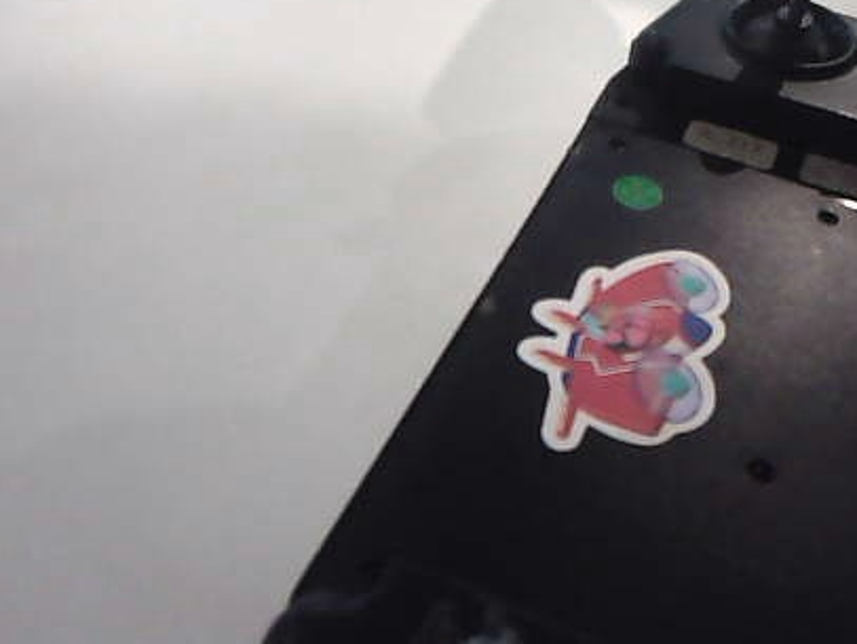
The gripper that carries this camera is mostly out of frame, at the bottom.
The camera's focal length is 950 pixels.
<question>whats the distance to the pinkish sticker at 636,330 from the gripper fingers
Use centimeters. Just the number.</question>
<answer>8.3</answer>
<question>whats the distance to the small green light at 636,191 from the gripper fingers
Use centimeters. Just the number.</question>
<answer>11.7</answer>
